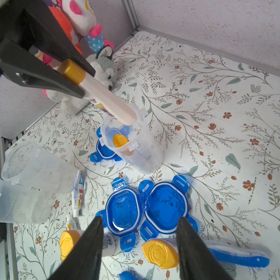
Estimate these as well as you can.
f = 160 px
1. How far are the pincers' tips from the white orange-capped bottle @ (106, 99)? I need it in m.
0.135 metres
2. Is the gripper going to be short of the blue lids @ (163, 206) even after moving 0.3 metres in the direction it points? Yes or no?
no
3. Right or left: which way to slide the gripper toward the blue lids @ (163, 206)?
right
